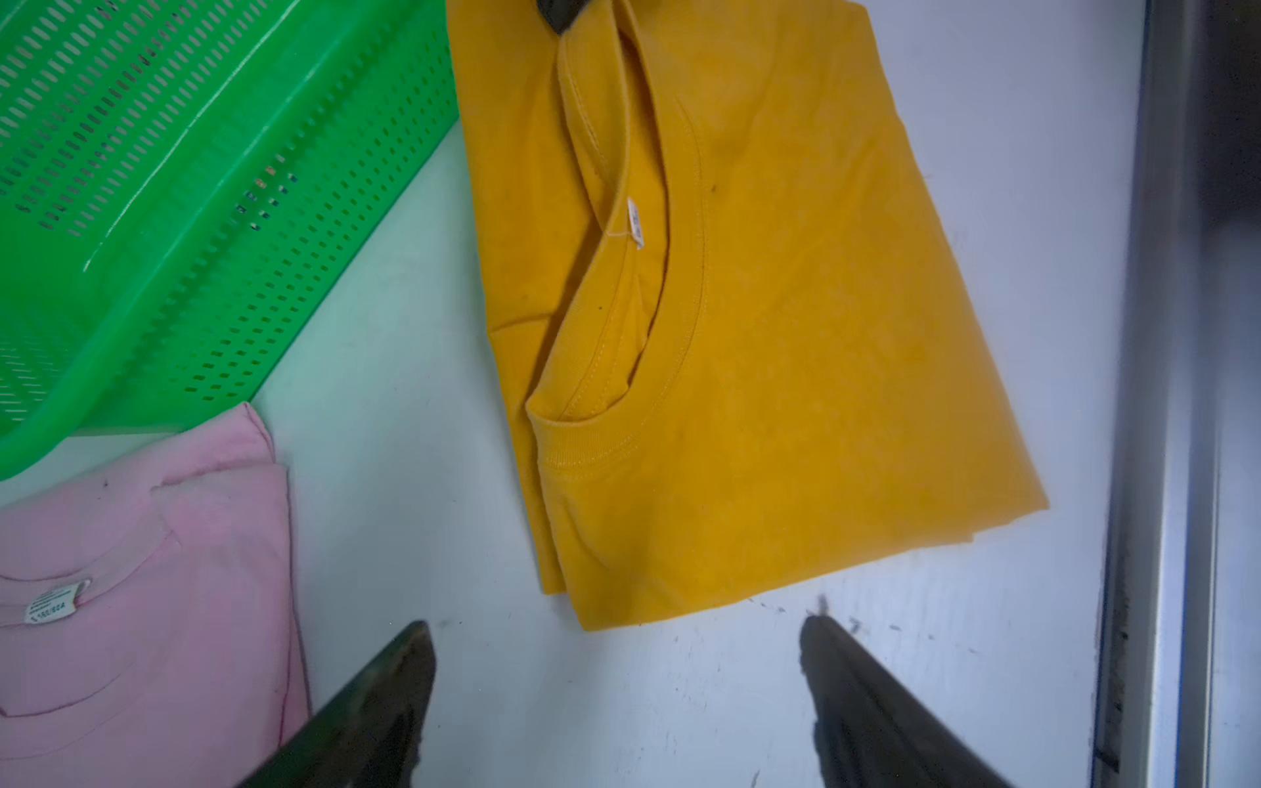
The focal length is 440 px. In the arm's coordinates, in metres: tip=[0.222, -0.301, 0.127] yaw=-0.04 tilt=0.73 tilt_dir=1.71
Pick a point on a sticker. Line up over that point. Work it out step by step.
Sticker: at (637, 231)
Spot straight below the gripper: (661, 571)
Gap right in the image: about -0.002 m
Gap up in the image: about 0.122 m
Image right, in the arm's axes = (cos(yaw), sin(yaw)) = (cos(-0.04), sin(-0.04)) = (0.999, -0.040)
Image up, in the arm's axes = (-sin(yaw), cos(yaw)) = (0.040, 0.999)
Move = gap right * image right + gap up * image up = -0.002 * (0.999, -0.040) + 0.122 * (0.040, 0.999) = (0.003, 0.122) m
New position = tip + move = (0.222, -0.301) + (0.003, 0.122) = (0.225, -0.179) m
Distance to move = sqrt(0.003^2 + 0.122^2) = 0.122 m
Lined up before moving (within 0.02 m)? 0.122 >= 0.02, so no
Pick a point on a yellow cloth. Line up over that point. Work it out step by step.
Yellow cloth: at (764, 425)
Spot straight below the gripper: (661, 571)
Gap right in the image: about 0.048 m
Gap up in the image: about 0.060 m
Image right, in the arm's axes = (cos(yaw), sin(yaw)) = (cos(-0.04), sin(-0.04)) = (0.999, -0.040)
Image up, in the arm's axes = (-sin(yaw), cos(yaw)) = (0.040, 0.999)
Move = gap right * image right + gap up * image up = 0.048 * (0.999, -0.040) + 0.060 * (0.040, 0.999) = (0.050, 0.058) m
New position = tip + move = (0.222, -0.301) + (0.050, 0.058) = (0.272, -0.243) m
Distance to move = sqrt(0.050^2 + 0.058^2) = 0.077 m
Lined up before moving (within 0.02 m)? 0.077 >= 0.02, so no
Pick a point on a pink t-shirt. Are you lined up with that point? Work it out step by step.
Pink t-shirt: at (155, 687)
Spot straight below the gripper: (661, 571)
Gap right in the image: about -0.261 m
Gap up in the image: about -0.058 m
Image right, in the arm's axes = (cos(yaw), sin(yaw)) = (cos(-0.04), sin(-0.04)) = (0.999, -0.040)
Image up, in the arm's axes = (-sin(yaw), cos(yaw)) = (0.040, 0.999)
Move = gap right * image right + gap up * image up = -0.261 * (0.999, -0.040) + (-0.058) * (0.040, 0.999) = (-0.263, -0.048) m
New position = tip + move = (0.222, -0.301) + (-0.263, -0.048) = (-0.041, -0.349) m
Distance to move = sqrt((-0.263)^2 + (-0.048)^2) = 0.267 m
Lined up (within 0.02 m)? 0.267 >= 0.02, so no
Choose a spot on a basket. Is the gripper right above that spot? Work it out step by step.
Basket: at (217, 138)
Spot straight below the gripper: (661, 571)
Gap right in the image: about -0.184 m
Gap up in the image: about 0.173 m
Image right, in the arm's axes = (cos(yaw), sin(yaw)) = (cos(-0.04), sin(-0.04)) = (0.999, -0.040)
Image up, in the arm's axes = (-sin(yaw), cos(yaw)) = (0.040, 0.999)
Move = gap right * image right + gap up * image up = -0.184 * (0.999, -0.040) + 0.173 * (0.040, 0.999) = (-0.177, 0.180) m
New position = tip + move = (0.222, -0.301) + (-0.177, 0.180) = (0.045, -0.121) m
Distance to move = sqrt((-0.177)^2 + 0.180^2) = 0.252 m
Lined up (within 0.02 m)? 0.252 >= 0.02, so no
